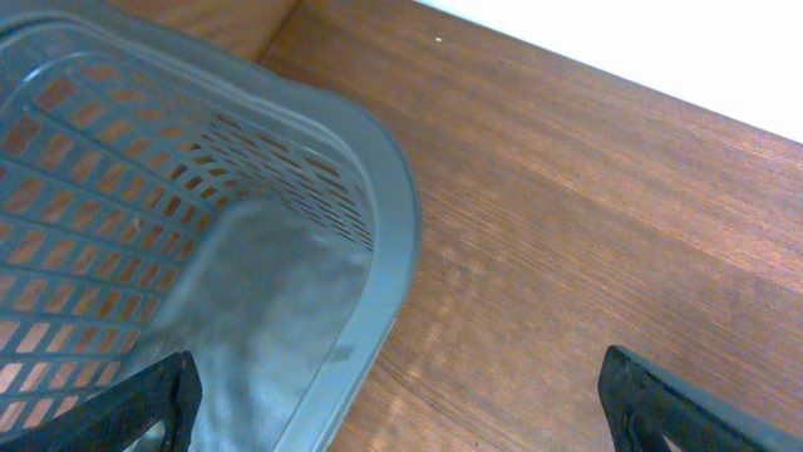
distance camera to the grey basket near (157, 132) (cm) = 33.0
the grey basket sideways correction (cm) = left by 20.1
